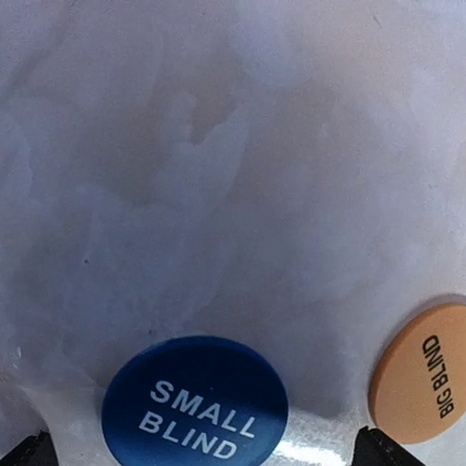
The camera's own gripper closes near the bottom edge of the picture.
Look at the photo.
The side offset from the fingertips to the blue disc at (195, 408) works out to 0.2 centimetres left.
Looking down the gripper's axis, the fingertips are behind the blue disc at (195, 408) by 0.6 centimetres.
Measured in the wrist cam image, the blue disc at (195, 408)'s vertical distance from the end effector's aim line is 1.3 centimetres up.
With respect to the gripper tips, the lateral displacement of the orange disc at (431, 374) is 7.0 centimetres right.
The orange disc at (431, 374) lies ahead of the gripper tips, along the gripper axis, by 1.3 centimetres.
